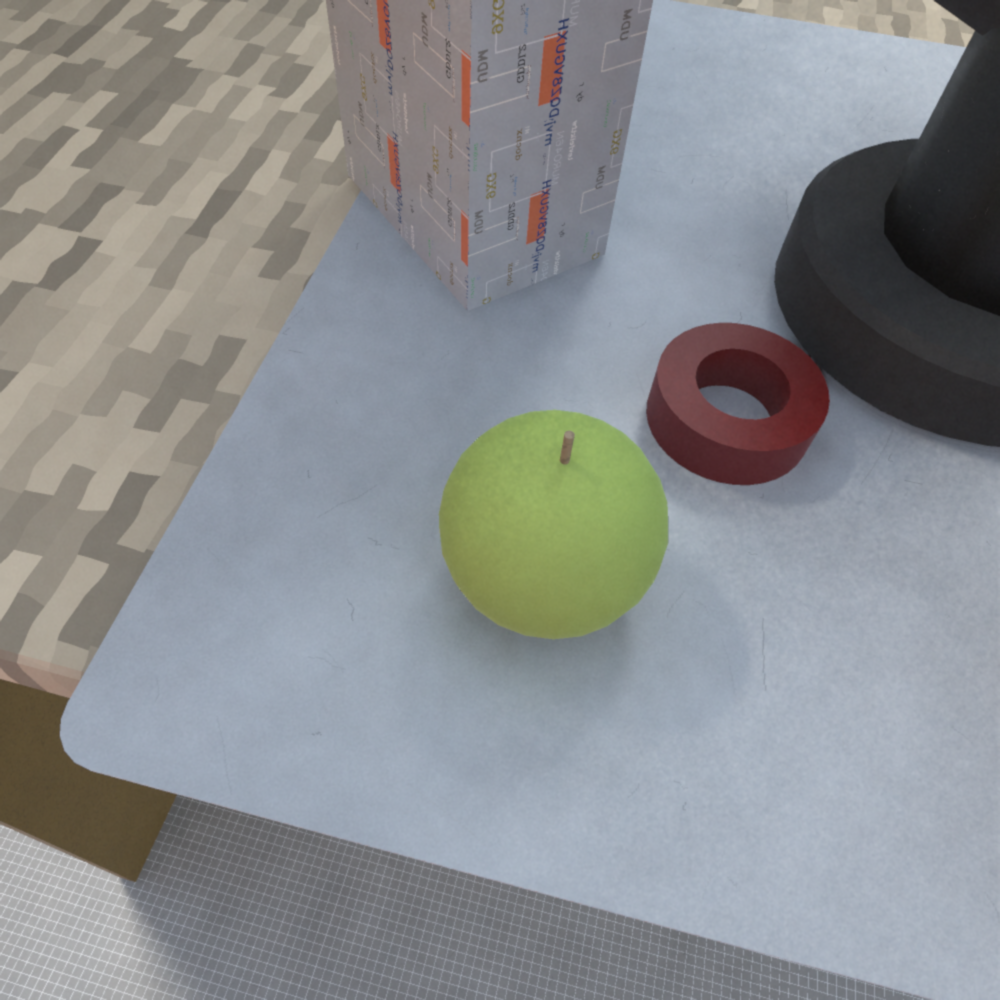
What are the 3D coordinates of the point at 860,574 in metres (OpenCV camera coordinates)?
(0.113, 0.023, 0.246)

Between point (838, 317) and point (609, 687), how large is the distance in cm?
15.6

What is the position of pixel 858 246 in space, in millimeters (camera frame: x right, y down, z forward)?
(129, -91, 282)

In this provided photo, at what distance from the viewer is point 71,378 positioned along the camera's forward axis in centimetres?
27.8

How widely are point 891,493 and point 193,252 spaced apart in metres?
0.281

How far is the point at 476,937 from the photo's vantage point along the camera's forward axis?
2.824 ft

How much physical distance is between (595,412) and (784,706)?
11.6 centimetres

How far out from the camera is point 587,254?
31.9cm

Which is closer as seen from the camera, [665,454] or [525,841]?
[525,841]

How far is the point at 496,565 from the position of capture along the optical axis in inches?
7.54

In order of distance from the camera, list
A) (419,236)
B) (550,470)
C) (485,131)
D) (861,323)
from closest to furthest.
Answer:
(550,470) → (485,131) → (861,323) → (419,236)

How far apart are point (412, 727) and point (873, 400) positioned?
0.646 ft

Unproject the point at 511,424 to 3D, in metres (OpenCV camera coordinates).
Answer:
(0.003, -0.020, 0.205)

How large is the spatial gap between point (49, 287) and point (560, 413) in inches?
8.74

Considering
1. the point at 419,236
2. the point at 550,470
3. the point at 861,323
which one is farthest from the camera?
the point at 419,236

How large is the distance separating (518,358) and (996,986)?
0.746 ft

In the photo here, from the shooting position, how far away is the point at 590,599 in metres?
0.192

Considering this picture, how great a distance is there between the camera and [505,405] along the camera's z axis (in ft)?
0.913

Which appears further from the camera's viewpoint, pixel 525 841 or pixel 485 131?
pixel 485 131

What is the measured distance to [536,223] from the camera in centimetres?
28.9

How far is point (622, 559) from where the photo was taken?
190 millimetres

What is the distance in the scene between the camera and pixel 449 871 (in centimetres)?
89.7

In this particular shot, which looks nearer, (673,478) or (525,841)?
(525,841)
